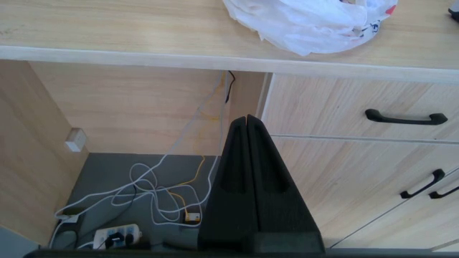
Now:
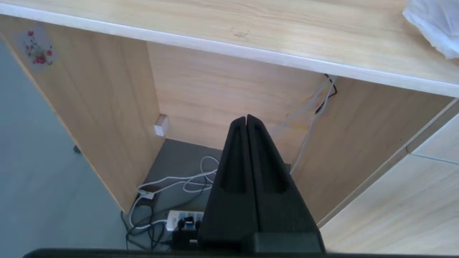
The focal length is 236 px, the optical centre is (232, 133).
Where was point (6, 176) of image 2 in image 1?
out of view
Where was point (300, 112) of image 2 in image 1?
[213, 103]
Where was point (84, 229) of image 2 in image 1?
out of view
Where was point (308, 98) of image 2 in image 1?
[216, 88]
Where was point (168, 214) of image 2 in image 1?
[95, 235]
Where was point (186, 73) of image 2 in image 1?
[81, 80]
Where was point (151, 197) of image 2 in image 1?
[75, 220]
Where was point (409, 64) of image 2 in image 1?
[199, 41]
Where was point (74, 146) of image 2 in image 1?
out of view
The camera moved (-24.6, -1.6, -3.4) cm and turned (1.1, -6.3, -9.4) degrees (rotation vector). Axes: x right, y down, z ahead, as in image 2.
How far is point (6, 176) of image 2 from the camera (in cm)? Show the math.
In image 1: out of view, so can't triangulate
Depth by eye: about 115.4 cm
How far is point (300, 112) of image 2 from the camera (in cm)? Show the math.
In image 1: (213, 103)
Lens distortion: small
Without the rotation = (213, 103) rotated by (-1.1, 6.3, 9.4) degrees = (244, 107)
Shift in x = 244 - 300 = -56 px
Pixels from centre = 244 - 232 = 12 px
Depth = (focal length * move right - pixels from centre * move ahead) / shift = (236 * (-24.6) - 12 * (-3.4)) / (-56) = (-5805.6 - (-40.8)) / (-56) = -5764.8 / (-56) = 102.9 cm
